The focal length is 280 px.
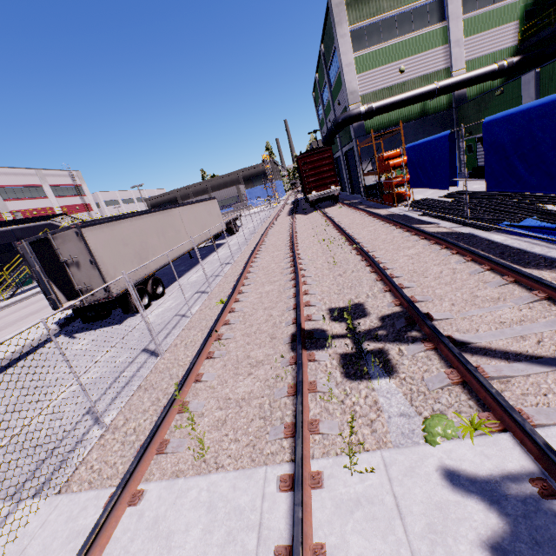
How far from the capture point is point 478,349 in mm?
3973

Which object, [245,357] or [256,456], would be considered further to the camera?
[245,357]

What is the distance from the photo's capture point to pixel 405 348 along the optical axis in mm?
4414

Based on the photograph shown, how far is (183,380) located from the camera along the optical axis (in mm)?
4789

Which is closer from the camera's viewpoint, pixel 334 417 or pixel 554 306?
pixel 334 417

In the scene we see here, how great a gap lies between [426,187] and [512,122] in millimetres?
5364

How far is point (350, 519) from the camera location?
2.42 metres

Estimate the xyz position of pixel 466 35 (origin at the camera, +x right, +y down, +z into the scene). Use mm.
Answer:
(14199, -18247, 20891)

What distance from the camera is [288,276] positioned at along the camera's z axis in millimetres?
9250

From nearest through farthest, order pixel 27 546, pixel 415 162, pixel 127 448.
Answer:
pixel 27 546 → pixel 127 448 → pixel 415 162

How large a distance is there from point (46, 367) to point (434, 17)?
104ft

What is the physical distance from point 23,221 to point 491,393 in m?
46.4

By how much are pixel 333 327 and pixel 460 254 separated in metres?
4.12

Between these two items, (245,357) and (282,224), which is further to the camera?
(282,224)

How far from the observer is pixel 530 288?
4.94 metres

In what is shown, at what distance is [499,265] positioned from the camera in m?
5.73

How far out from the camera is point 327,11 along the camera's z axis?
2258 centimetres

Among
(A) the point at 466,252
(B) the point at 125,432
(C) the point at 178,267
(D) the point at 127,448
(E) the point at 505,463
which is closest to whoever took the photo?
(E) the point at 505,463

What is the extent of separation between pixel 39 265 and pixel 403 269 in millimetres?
11631

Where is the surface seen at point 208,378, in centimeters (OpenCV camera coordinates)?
(-124, 181, 500)

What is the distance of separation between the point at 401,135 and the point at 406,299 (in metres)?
16.5

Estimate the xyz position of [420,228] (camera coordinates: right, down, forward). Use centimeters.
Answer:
(535, -187, 1041)

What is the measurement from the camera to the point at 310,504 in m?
2.61
